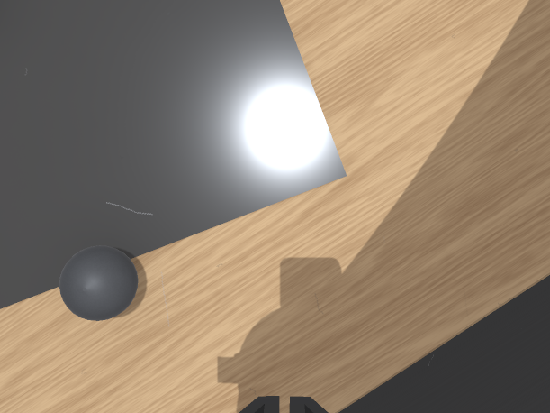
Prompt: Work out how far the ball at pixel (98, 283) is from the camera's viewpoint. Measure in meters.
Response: 0.285 meters.

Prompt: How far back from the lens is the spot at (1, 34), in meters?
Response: 0.326 meters.

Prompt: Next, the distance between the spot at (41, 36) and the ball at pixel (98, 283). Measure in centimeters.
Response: 15.9 centimeters.

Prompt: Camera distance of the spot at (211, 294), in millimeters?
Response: 326 millimeters.

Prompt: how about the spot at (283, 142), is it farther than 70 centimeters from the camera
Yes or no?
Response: No.

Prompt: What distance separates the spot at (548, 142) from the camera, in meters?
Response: 0.316 meters.

